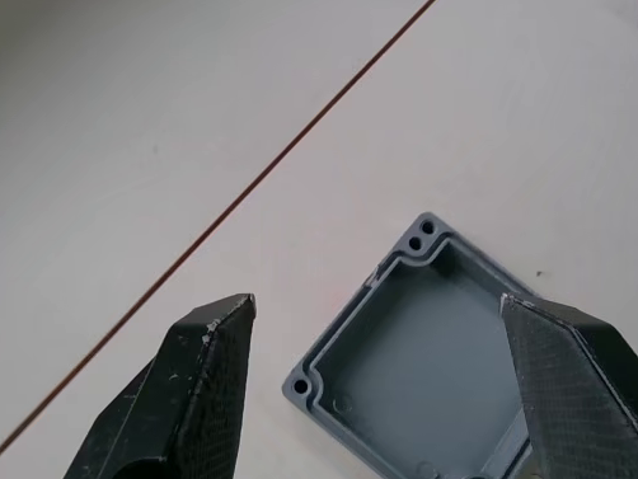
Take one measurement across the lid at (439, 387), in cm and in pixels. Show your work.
Actual size ~ 7.5 cm
Edge pixels: (373, 468), (523, 285)
Size in pixels = sqrt((523 - 373)**2 + (468 - 285)**2) = 237 px
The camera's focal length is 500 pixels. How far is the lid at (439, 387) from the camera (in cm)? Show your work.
Depth = focal length * actual size / size in pixels = 500 * 7.5 / 237 = 15.8 cm
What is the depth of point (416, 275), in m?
0.167
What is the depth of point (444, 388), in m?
0.157
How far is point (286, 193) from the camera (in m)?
0.173
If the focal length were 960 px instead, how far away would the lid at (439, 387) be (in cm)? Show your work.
Depth = focal length * actual size / size in pixels = 960 * 7.5 / 237 = 30.4 cm
